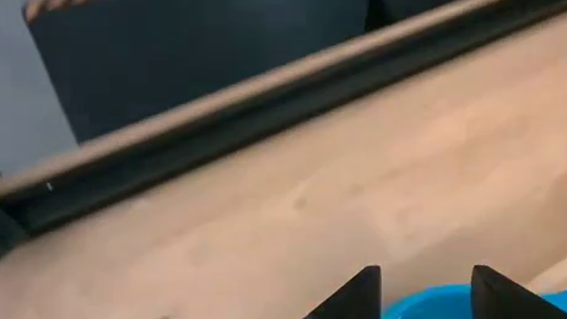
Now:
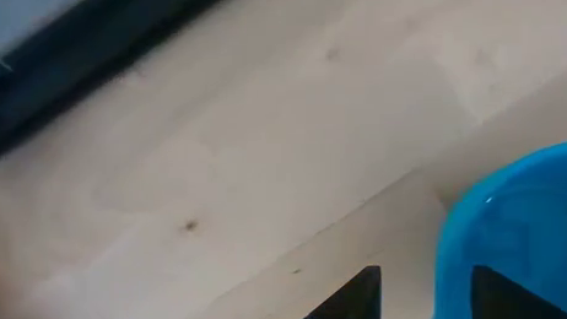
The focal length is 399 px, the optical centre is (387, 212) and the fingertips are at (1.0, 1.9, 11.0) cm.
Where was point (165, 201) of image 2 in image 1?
[146, 299]
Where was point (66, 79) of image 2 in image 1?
[91, 199]
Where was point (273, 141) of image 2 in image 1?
[244, 261]
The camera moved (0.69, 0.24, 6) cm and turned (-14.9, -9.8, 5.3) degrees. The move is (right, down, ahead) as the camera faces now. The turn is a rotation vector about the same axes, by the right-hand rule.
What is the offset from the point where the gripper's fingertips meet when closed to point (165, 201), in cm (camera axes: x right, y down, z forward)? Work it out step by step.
Same point in image 1: (146, 299)
Lens distortion: small
Without the rotation = (146, 299) rotated by (14.9, 9.8, -5.3) degrees = (240, 208)
Disparity in x = 240 − 165 = 75 px
Pixels from centre = 240 − 387 = -147 px
Depth = (focal length × move right − pixels from centre × move ahead) ÷ disparity = (399 × 0.69 − (-147) × 6) ÷ 75 = (275.31 − (-882)) ÷ 75 = 1157.31 ÷ 75 = 15.4 cm
Right of the camera = (x − centre x) × depth ÷ focal length = (165 − 387) × 15.4 ÷ 399 = -8.6 cm
Down from the camera = (y − centre y) × depth ÷ focal length = (201 − 212) × 15.4 ÷ 399 = -0.4 cm
Offset = (right, down, depth) − fingertips = (-8.6, -0.4, 15.4) − (1.0, 1.9, 11.0) = (-9.6, -2.3, 4.4) cm
Between the fingers? no
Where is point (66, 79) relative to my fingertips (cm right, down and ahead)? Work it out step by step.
Same point in image 1: (91, 199)
Lens distortion: small
Without the rotation = (91, 199) rotated by (14.9, 9.8, -5.3) degrees = (174, 122)
Disparity in x = 174 − 66 = 108 px
Pixels from centre = 174 − 387 = -213 px
Depth = (focal length × move right − pixels from centre × move ahead) ÷ disparity = (399 × 0.69 − (-213) × 6) ÷ 108 = (275.31 − (-1278)) ÷ 108 = 1553.31 ÷ 108 = 14.4 cm
Right of the camera ≈ -11.7 cm
Down from the camera ≈ -4.9 cm
Offset = (right, down, depth) − fingertips = (-11.7, -4.9, 14.4) − (1.0, 1.9, 11.0) = (-12.7, -6.8, 3.4) cm
Between the fingers? no
